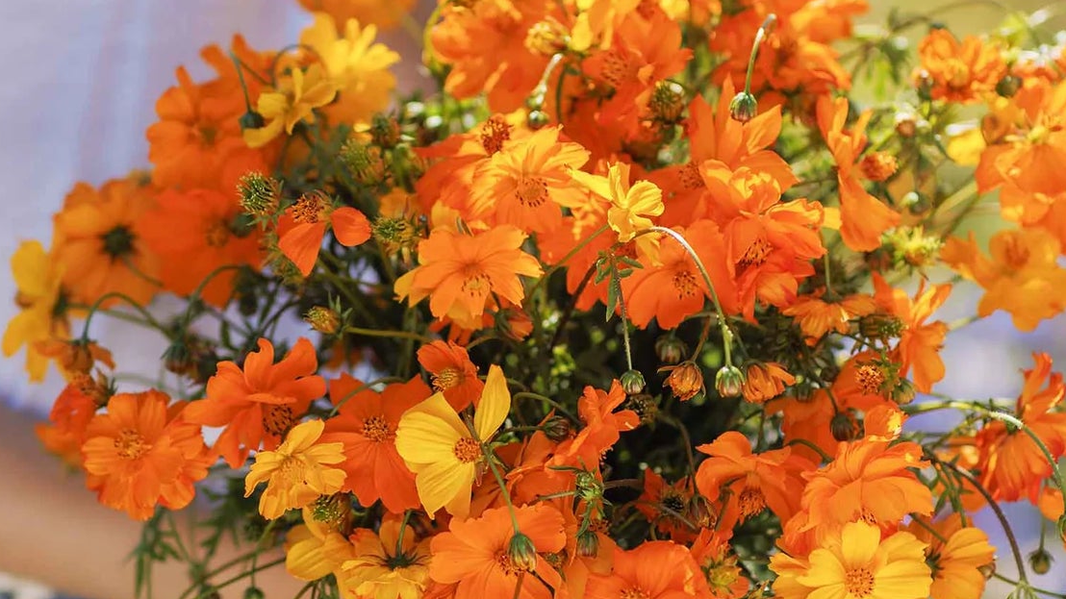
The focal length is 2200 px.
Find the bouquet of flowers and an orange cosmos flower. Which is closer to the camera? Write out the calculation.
Bouquet of flowers: at (605, 331), depth ≈ 81.2 cm
Orange cosmos flower: at (856, 590), depth ≈ 70.5 cm
Depths: 70.5 < 81.2
Closer: orange cosmos flower
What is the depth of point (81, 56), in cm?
99.9
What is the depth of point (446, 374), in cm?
73.1
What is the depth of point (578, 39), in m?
0.776
